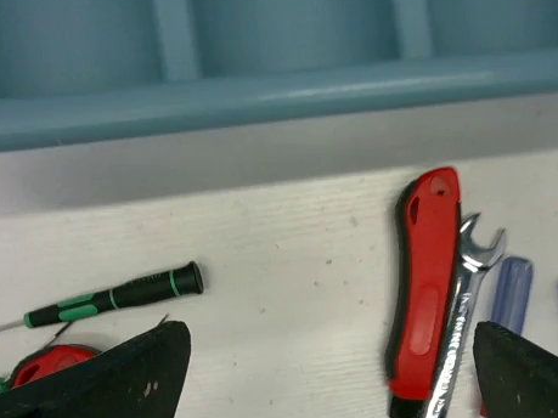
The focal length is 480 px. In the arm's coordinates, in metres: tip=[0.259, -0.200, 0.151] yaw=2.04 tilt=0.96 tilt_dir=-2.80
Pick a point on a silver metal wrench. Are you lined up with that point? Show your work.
Silver metal wrench: at (450, 348)
Going straight down, the gripper lands at: (300, 320)
Gap right in the image: about 0.095 m
Gap up in the image: about -0.019 m
Image right, in the arm's axes = (cos(yaw), sin(yaw)) = (cos(2.04), sin(2.04)) = (-0.452, 0.892)
Image up, in the arm's axes = (-sin(yaw), cos(yaw)) = (-0.892, -0.452)
Move = gap right * image right + gap up * image up = 0.095 * (-0.452, 0.892) + (-0.019) * (-0.892, -0.452) = (-0.026, 0.093) m
Target = tip + move = (0.259, -0.200) + (-0.026, 0.093) = (0.233, -0.107) m
Length of the move = sqrt((-0.026)^2 + 0.093^2) = 0.097 m
Lined up (within 0.02 m)? 0.097 >= 0.02, so no
